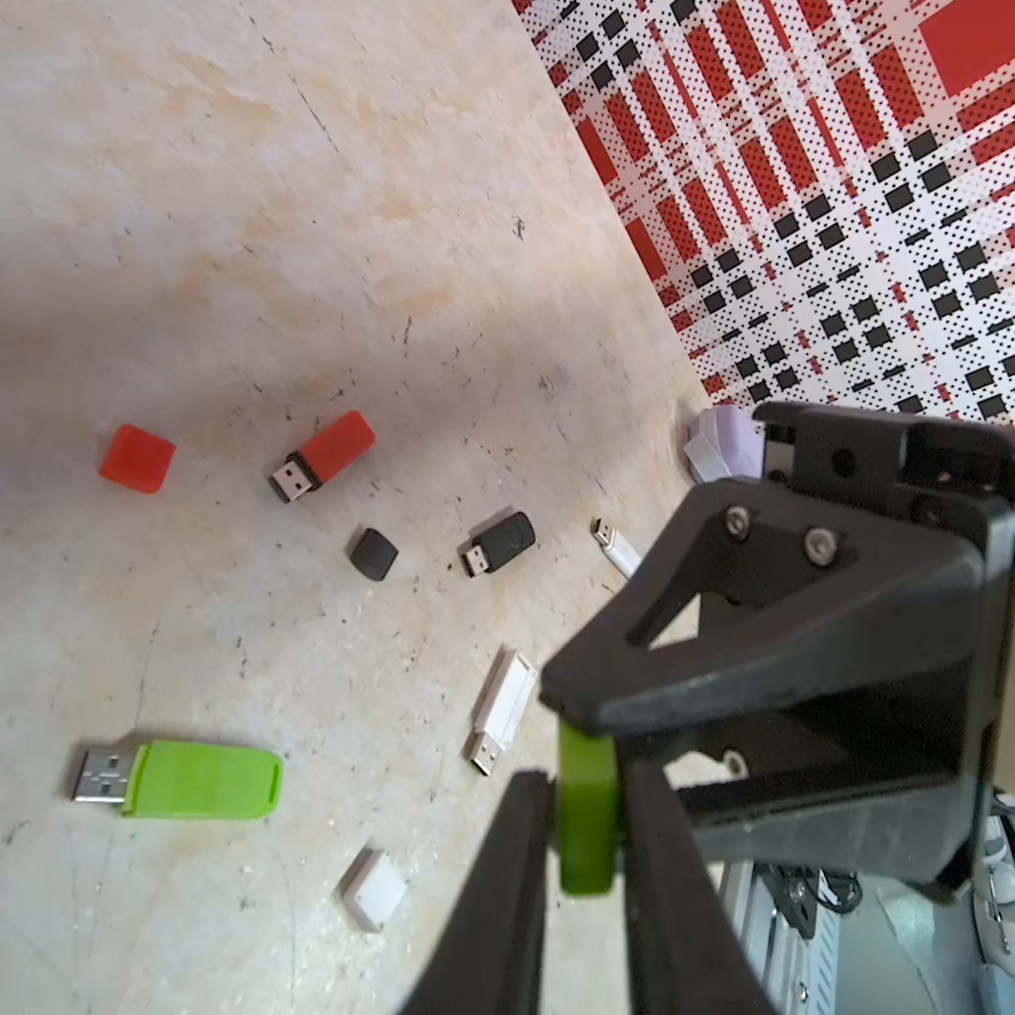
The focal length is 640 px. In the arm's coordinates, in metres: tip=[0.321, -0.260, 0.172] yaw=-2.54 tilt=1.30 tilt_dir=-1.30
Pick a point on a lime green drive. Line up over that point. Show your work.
Lime green drive: pixel (199, 779)
Going straight down, the gripper lands at: (584, 799)
Offset right in the picture ≈ 0.006 m (measured in the arm's xy plane; from this camera angle, the point appears left of the landing spot)
Offset up in the picture ≈ 0.025 m
Picture right, in the arm's axes = (cos(yaw), sin(yaw)) = (cos(-2.54), sin(-2.54)) = (-0.824, -0.566)
Picture up, in the arm's axes = (-sin(yaw), cos(yaw)) = (0.566, -0.824)
Move = offset right × picture right + offset up × picture up = 0.006 × (-0.824, -0.566) + 0.025 × (0.566, -0.824) = (0.009, -0.024) m
New position = tip + move = (0.321, -0.260) + (0.009, -0.024) = (0.330, -0.284) m
Distance to move = √(0.009² + (-0.024)²) = 0.026 m
Lined up already (within 0.02 m)? 0.026 ≥ 0.02, so no
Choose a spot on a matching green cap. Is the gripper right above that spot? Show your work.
Matching green cap: pixel (588, 814)
Going straight down, the gripper lands at: (584, 799)
Offset right in the picture ≈ -0.002 m
Offset up in the picture ≈ -0.003 m
Picture right, in the arm's axes = (cos(yaw), sin(yaw)) = (cos(-2.54), sin(-2.54)) = (-0.824, -0.566)
Picture up, in the arm's axes = (-sin(yaw), cos(yaw)) = (0.566, -0.824)
Move = offset right × picture right + offset up × picture up = -0.002 × (-0.824, -0.566) + (-0.003) × (0.566, -0.824) = (0.000, 0.004) m
New position = tip + move = (0.321, -0.260) + (0.000, 0.004) = (0.321, -0.256) m
Distance to move = √(0.000² + 0.004²) = 0.004 m
Lined up (within 0.02 m)? 0.004 < 0.02, so yes
